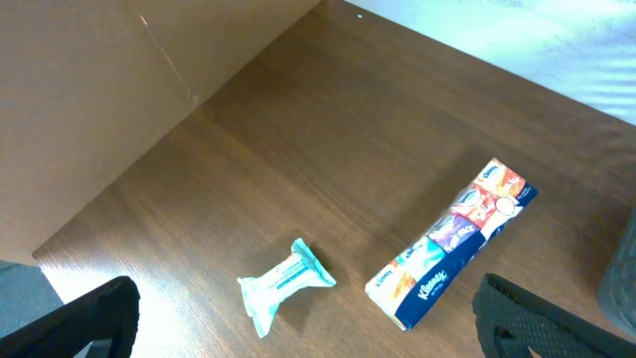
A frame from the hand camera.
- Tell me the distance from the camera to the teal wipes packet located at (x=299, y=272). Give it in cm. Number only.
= 43.7
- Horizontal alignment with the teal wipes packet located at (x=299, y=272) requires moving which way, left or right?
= left
